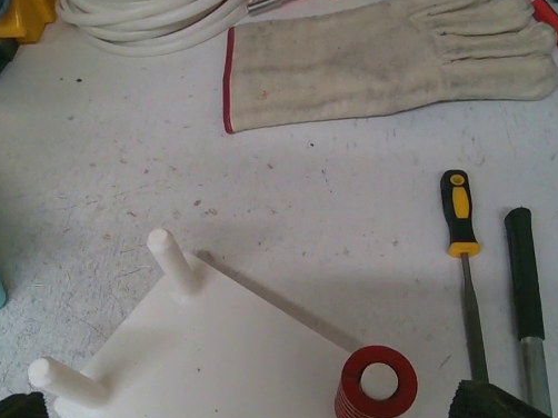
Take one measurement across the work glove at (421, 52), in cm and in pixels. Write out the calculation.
Actual size ≈ 24.6 cm
Edges: (225, 74), (556, 38)
Apparent size = √((556 - 225)² + (74 - 38)²) = 333 px
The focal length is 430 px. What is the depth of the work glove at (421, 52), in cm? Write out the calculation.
Distance = focal length × actual size / apparent size = 430 × 24.6 / 333 = 31.8 cm
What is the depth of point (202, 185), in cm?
31.9
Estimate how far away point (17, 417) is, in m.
0.08
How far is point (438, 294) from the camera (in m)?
0.26
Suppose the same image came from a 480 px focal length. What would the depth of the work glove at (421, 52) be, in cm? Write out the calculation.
Distance = focal length × actual size / apparent size = 480 × 24.6 / 333 = 35.5 cm
